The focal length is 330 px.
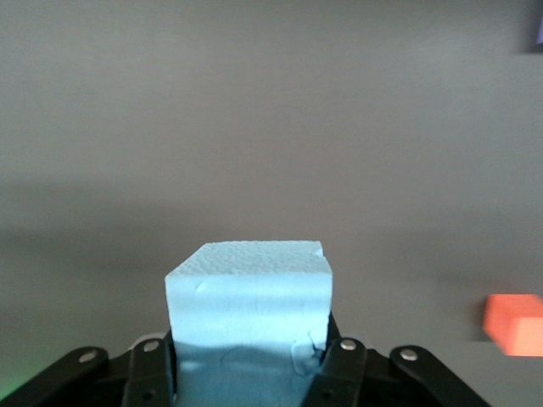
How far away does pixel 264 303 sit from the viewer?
0.422 ft

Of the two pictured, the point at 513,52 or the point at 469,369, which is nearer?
the point at 513,52

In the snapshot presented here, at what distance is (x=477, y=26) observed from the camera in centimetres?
41.1

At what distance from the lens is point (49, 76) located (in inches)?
17.90

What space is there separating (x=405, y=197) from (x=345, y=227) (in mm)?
96

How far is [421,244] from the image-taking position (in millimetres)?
485

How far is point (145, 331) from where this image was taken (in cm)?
54.8

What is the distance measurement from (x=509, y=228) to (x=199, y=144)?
463 millimetres

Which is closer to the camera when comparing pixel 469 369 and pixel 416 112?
pixel 416 112

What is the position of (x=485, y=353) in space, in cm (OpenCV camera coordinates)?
(34.2, 24.0, 52.4)

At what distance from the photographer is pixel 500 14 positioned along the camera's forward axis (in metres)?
0.407

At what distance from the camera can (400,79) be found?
43.1 cm

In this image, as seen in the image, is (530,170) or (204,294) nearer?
(204,294)

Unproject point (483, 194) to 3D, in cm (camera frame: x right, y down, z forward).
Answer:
(29.7, -1.5, 46.2)

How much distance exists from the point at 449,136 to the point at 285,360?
42.4 cm

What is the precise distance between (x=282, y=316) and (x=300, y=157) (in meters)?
0.354

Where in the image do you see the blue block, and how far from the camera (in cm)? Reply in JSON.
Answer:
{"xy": [247, 300], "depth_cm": 12.9}

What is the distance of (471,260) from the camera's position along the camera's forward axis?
487mm
